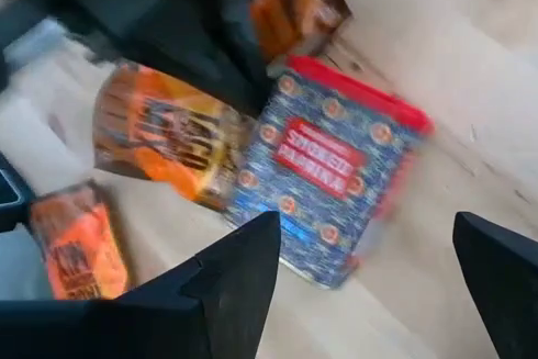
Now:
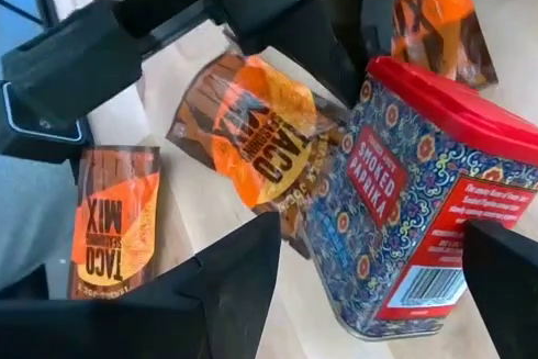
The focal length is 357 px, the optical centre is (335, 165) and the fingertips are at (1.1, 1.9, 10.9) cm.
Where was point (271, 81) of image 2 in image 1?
[167, 82]
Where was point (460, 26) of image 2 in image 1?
out of view
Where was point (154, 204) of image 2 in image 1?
[109, 231]
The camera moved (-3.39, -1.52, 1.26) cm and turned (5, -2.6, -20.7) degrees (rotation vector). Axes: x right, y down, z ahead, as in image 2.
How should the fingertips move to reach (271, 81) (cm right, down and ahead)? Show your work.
Match in image 1: (167, 82)
Lens distortion: small
Corrected for the turn = (167, 82) rotated by (-5, 2.6, 20.7) degrees = (222, 66)
Disparity in x = 222 - 271 = -49 px
Pixels from centre = 222 - 335 = -113 px
Depth = (focal length * move right - pixels from centre * move ahead) / disparity = (357 * (-3.39) - (-113) * 1.26) / (-49) = (-1210.23 - (-142.38)) / (-49) = -1067.85 / (-49) = 21.8 cm
Right of the camera = (x - centre x) * depth / focal length = (271 - 335) * 21.8 / 357 = -3.9 cm
Down from the camera = (y - centre y) * depth / focal length = (81 - 165) * 21.8 / 357 = -5.1 cm
From the fingertips = (right, down, depth) - fingertips = (-3.9, -5.1, 21.8) - (1.1, 1.9, 10.9) = (-5.0, -7.0, 10.9) cm
Would the fingertips close on that exact spot? no
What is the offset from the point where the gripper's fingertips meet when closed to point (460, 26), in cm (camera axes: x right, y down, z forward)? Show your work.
Match in image 1: out of view, so can't triangulate
Depth: about 17.4 cm
Right of the camera = (x - centre x) * depth / focal length = (460 - 335) * 17.4 / 357 = 6.1 cm
Down from the camera = (y - centre y) * depth / focal length = (26 - 165) * 17.4 / 357 = -6.8 cm
From the fingertips = (right, down, depth) - fingertips = (6.1, -6.8, 17.4) - (1.1, 1.9, 10.9) = (5.0, -8.7, 6.5) cm
Would the fingertips close on that exact spot? no
